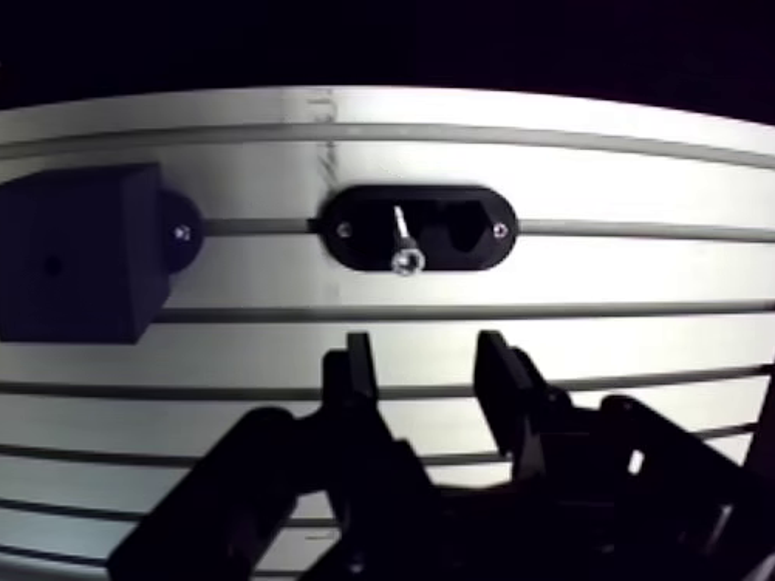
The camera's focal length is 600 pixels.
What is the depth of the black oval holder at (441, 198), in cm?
32.6
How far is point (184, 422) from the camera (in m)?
0.353
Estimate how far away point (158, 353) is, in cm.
33.8
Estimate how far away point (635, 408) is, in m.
0.125
